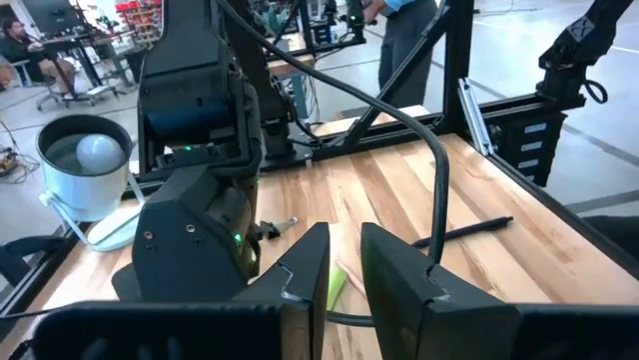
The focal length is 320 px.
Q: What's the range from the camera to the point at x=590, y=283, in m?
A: 0.338 m.
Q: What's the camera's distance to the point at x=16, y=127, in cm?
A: 401.7 cm.
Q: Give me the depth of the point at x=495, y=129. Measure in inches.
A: 26.5 in.
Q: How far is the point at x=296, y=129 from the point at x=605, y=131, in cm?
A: 252.5 cm.
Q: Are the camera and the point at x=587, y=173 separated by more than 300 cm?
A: No.
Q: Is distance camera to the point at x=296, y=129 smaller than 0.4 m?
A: No.
